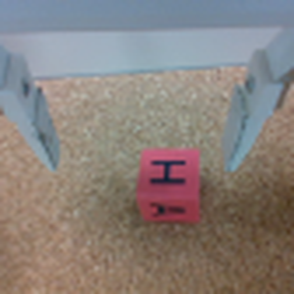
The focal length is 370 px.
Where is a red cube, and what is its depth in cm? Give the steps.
Position in the image: (169, 190)
Opposite edges: (168, 148), (168, 218)
Size in the image = 218 - 148 = 70 px
Real size: about 4.2 cm
Distance from the camera = focal length * real size / size in the image = 370 * 4.2 / 70 = 22.2 cm
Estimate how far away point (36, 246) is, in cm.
23.5
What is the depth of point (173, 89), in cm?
30.3
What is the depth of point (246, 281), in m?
0.21
